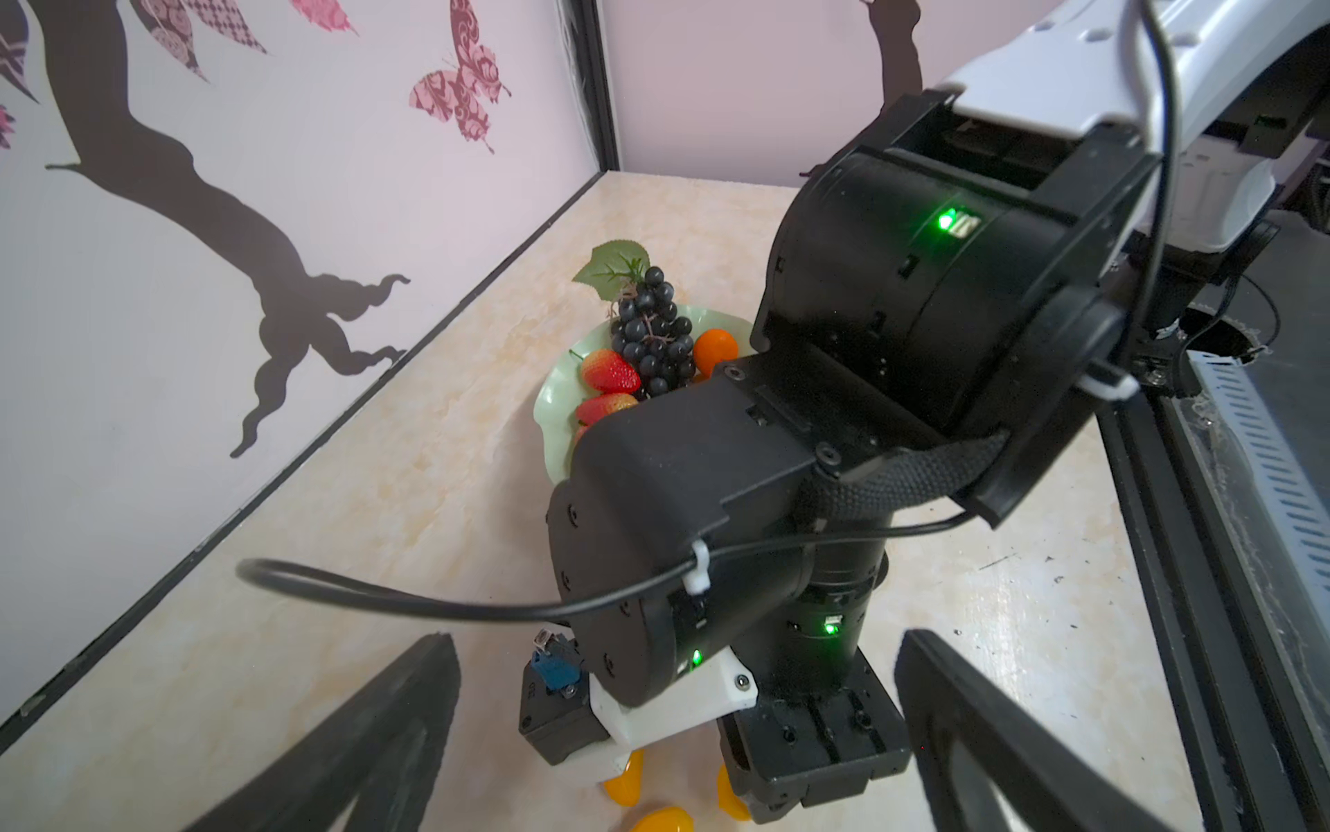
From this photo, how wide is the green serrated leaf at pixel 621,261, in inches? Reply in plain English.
The green serrated leaf at pixel 621,261 is roughly 1.9 inches across.
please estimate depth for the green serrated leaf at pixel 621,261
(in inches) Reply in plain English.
The range from the camera to the green serrated leaf at pixel 621,261 is 17.7 inches.
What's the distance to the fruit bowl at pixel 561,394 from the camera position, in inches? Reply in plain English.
Looking through the camera, the fruit bowl at pixel 561,394 is about 16.7 inches away.
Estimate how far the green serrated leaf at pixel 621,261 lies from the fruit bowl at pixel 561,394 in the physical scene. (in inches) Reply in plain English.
The real-world distance between the fruit bowl at pixel 561,394 and the green serrated leaf at pixel 621,261 is approximately 5.2 inches.
